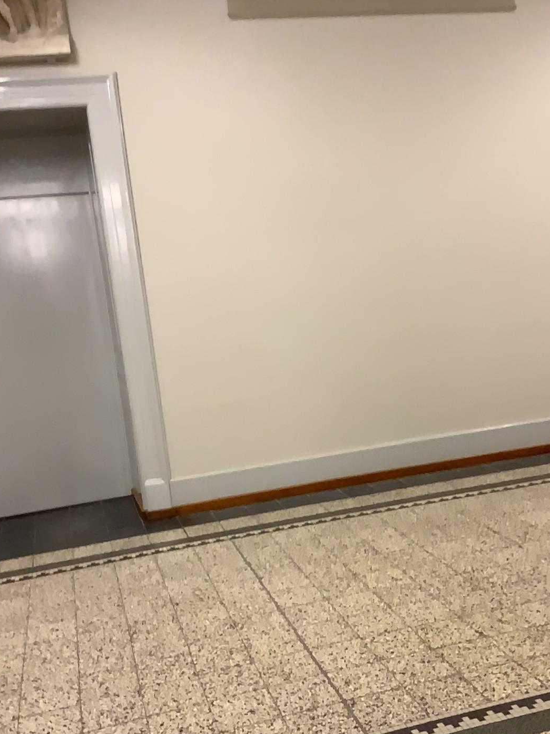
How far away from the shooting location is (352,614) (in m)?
3.21

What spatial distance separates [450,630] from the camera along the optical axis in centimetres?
298

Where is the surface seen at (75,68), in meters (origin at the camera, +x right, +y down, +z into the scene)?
(-1.07, -1.60, 4.64)

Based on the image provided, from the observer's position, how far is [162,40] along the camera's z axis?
15.6 feet

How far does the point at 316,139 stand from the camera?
505 cm

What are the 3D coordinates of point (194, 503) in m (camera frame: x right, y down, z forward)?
(-0.47, 0.80, 4.92)

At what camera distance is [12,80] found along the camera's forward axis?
4.52 meters

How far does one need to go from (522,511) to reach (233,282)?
2083mm

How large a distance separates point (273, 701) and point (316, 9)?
3877 mm

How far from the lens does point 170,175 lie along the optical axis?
4.85m

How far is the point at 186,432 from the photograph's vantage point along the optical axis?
497 cm

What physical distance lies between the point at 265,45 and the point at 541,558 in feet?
10.6

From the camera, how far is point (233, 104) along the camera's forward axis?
16.1 ft

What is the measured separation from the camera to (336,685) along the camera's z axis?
2667 mm

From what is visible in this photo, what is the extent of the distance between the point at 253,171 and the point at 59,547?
2.38 m

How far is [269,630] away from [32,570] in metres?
1.53

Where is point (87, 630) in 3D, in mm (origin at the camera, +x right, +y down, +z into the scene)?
(-752, 1053, 3343)
